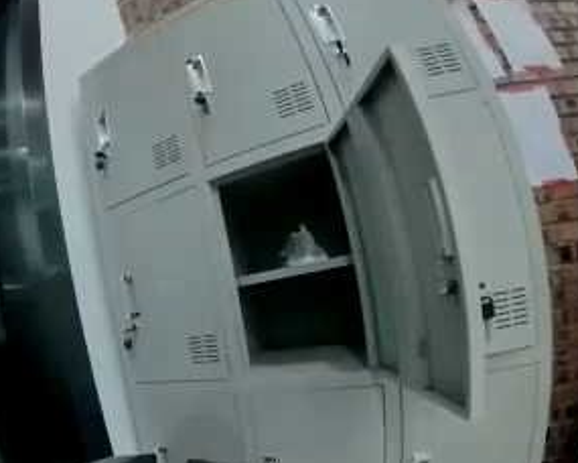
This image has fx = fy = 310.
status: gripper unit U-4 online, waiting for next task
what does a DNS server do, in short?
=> It translates domain names into IP addresses so computers can find each other on a network.
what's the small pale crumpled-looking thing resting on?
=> It's resting on the middle shelf inside the open compartment.
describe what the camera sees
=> A tilted view of a bank of grey metal lockers against a brick wall, with one door open showing a shelf and a small, pale, translucent item inside.
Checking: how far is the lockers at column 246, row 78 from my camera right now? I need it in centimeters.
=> 65.5
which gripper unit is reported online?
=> Gripper unit U-4 is reported online.
